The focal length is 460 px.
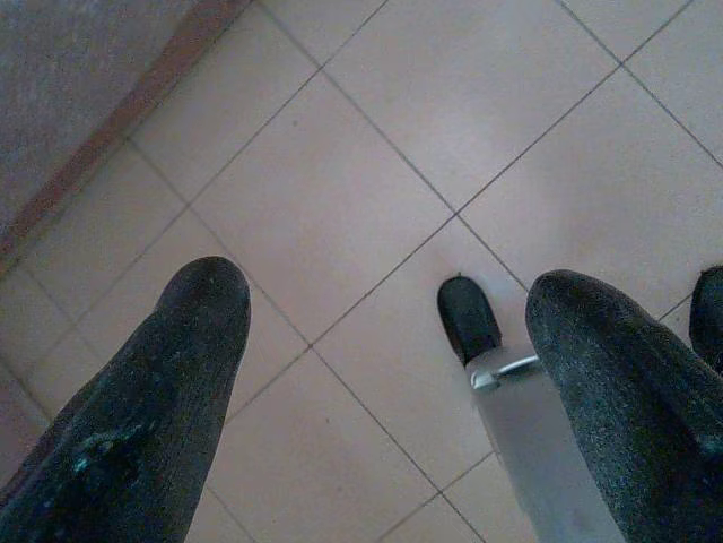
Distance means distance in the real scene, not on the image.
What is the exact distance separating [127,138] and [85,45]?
0.758 ft

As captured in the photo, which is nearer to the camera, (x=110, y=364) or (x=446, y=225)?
(x=110, y=364)

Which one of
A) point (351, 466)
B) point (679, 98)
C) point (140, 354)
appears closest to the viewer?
point (140, 354)

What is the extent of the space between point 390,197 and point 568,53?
0.296 metres

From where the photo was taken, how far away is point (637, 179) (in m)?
0.597

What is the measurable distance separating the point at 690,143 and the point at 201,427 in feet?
2.298

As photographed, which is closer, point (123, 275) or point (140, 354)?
point (140, 354)

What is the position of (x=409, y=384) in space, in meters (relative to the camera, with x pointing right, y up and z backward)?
(0.064, -0.164, -0.668)

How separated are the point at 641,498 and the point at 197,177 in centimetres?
70.8

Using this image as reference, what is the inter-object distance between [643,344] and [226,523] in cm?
82.9

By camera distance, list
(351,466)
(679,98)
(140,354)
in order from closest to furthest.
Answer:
(140,354) → (679,98) → (351,466)

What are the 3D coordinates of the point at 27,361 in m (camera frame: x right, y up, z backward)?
(-0.591, -0.159, -0.801)

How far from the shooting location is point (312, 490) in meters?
0.709

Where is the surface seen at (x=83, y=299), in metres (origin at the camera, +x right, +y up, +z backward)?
(-0.465, -0.047, -0.754)

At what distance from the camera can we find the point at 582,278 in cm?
9.5

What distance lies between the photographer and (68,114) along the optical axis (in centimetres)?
54.3

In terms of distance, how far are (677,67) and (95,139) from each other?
77.4cm

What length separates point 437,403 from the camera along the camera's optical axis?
0.664m

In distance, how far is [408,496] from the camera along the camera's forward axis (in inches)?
26.81

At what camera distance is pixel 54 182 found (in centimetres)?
65.5

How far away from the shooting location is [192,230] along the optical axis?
2.292ft

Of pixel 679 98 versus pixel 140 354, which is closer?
pixel 140 354

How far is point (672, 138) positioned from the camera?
587mm
